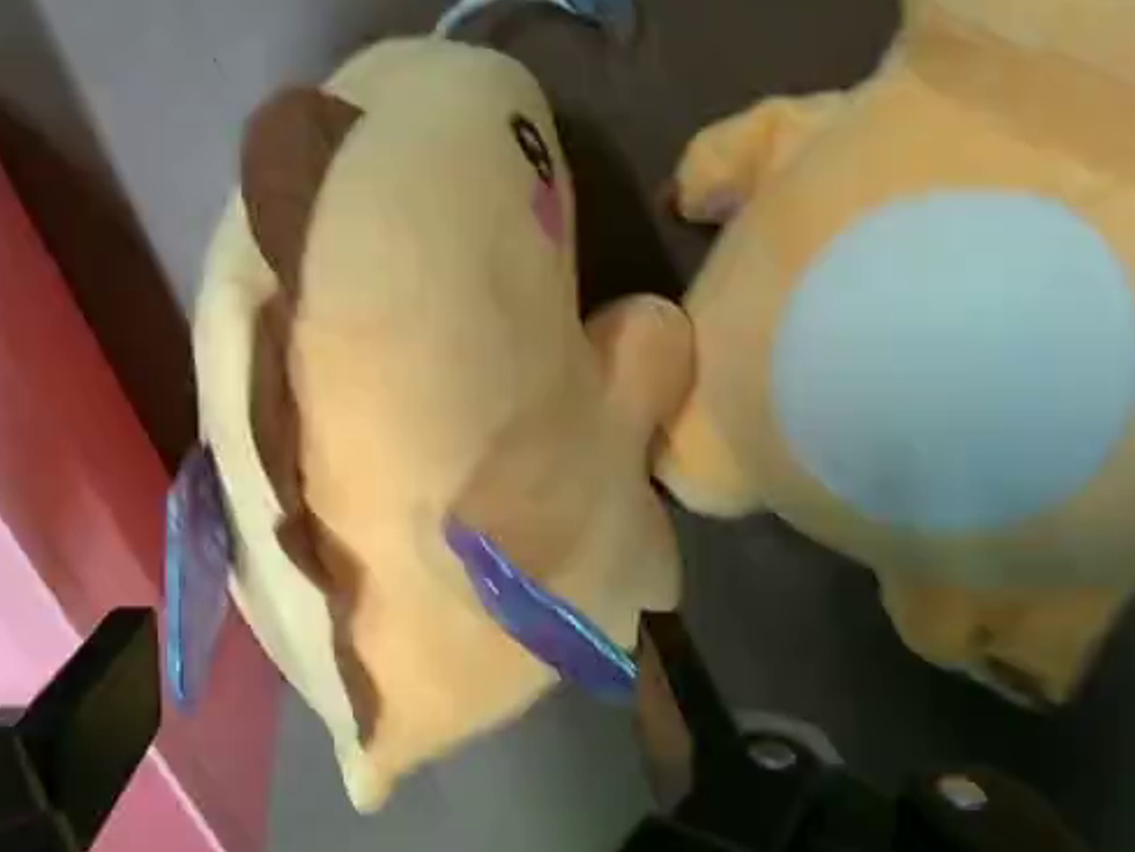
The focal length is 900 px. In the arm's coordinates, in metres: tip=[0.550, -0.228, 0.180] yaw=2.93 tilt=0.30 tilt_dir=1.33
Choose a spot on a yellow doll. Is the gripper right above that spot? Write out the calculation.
Yellow doll: pixel (938, 305)
Going straight down, the gripper lands at: (417, 473)
Gap right in the picture ≈ 0.124 m
Gap up in the picture ≈ 0.029 m
Picture right, in the arm's axes = (cos(yaw), sin(yaw)) = (cos(2.93), sin(2.93)) = (-0.978, 0.210)
Picture up, in the arm's axes = (-sin(yaw), cos(yaw)) = (-0.210, -0.978)
Move = gap right × picture right + gap up × picture up = 0.124 × (-0.978, 0.210) + 0.029 × (-0.210, -0.978) = (-0.127, -0.002) m
Goal = tip + move = (0.550, -0.228) + (-0.127, -0.002) = (0.423, -0.230) m
Distance to move = √((-0.127)² + (-0.002)²) = 0.127 m
Lined up (within 0.02 m)? 0.127 ≥ 0.02, so no
